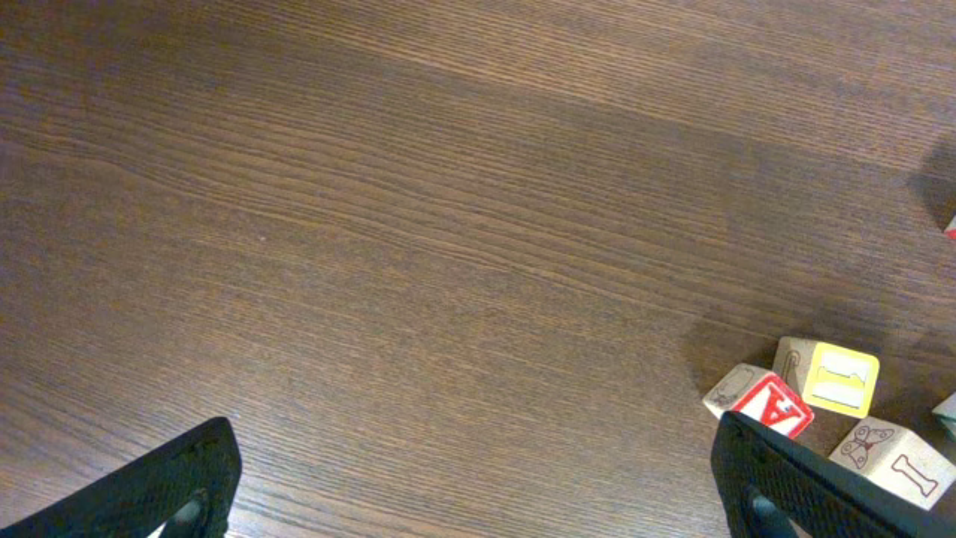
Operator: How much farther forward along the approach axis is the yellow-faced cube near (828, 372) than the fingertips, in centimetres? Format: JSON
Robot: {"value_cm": 11.3}
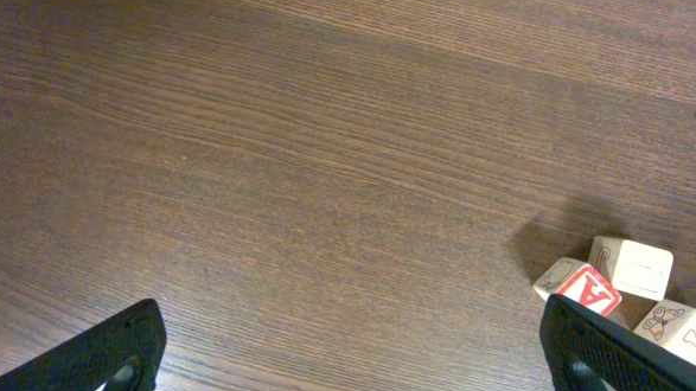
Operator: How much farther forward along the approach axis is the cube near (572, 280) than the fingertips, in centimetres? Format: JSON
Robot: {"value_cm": 10.9}
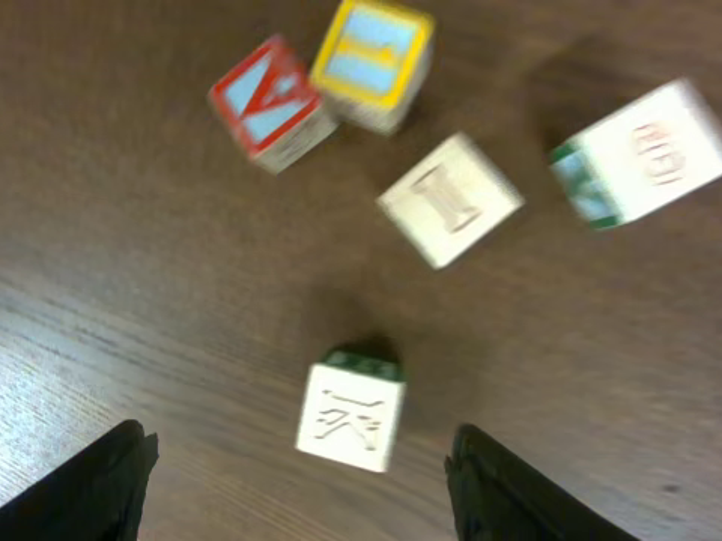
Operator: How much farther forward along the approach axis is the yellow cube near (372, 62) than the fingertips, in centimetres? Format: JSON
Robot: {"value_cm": 9.8}
